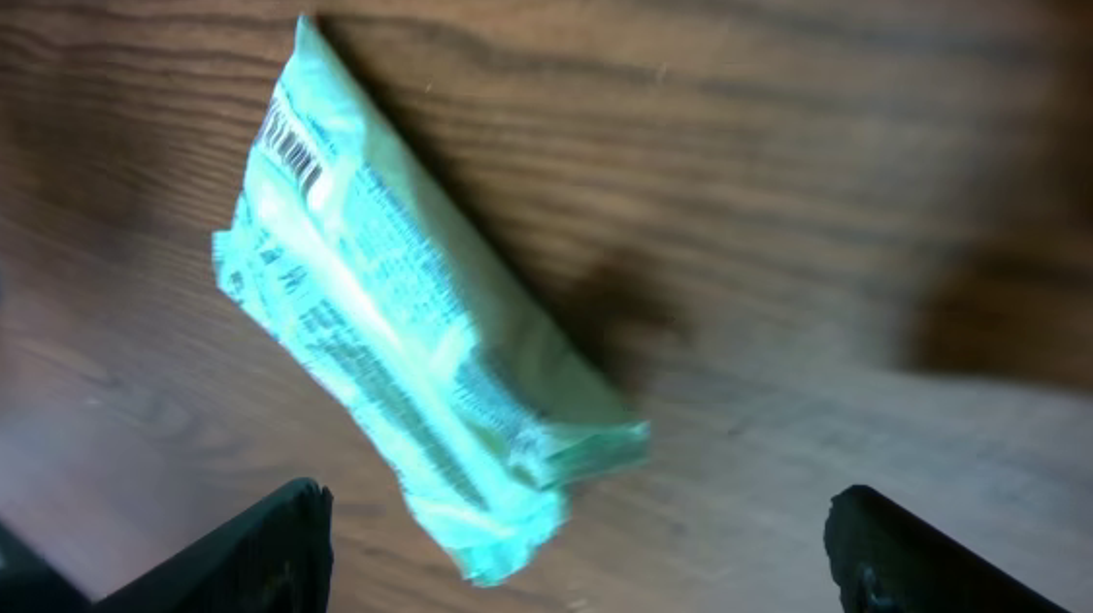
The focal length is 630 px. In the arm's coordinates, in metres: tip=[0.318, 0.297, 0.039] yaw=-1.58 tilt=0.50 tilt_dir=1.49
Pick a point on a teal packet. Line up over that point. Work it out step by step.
Teal packet: at (360, 268)
Where the gripper would land: (706, 374)
Offset right in the picture: about -0.070 m
Offset up in the picture: about 0.019 m
Picture right, in the arm's axes = (cos(yaw), sin(yaw)) = (cos(-1.58), sin(-1.58)) = (-0.009, -1.000)
Picture up, in the arm's axes = (-sin(yaw), cos(yaw)) = (1.000, -0.009)
Move = offset right * picture right + offset up * picture up = -0.070 * (-0.009, -1.000) + 0.019 * (1.000, -0.009) = (0.020, 0.070) m
Goal = tip + move = (0.318, 0.297) + (0.020, 0.070) = (0.338, 0.367) m
Distance to move = sqrt(0.020^2 + 0.070^2) = 0.073 m
Lined up before the move (within 0.02 m)? 0.073 >= 0.02, so no
